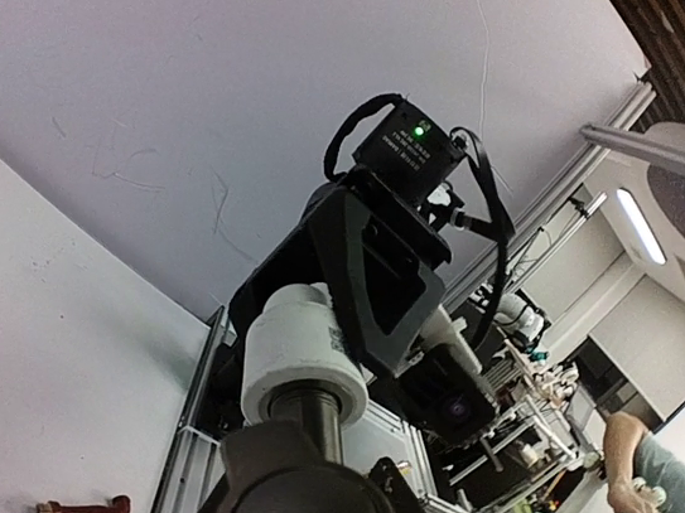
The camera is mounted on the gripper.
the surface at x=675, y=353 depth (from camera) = 143in
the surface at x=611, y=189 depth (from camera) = 145in
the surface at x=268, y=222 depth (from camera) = 28in
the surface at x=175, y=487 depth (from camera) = 17in
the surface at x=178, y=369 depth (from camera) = 24in
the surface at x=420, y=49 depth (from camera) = 24in
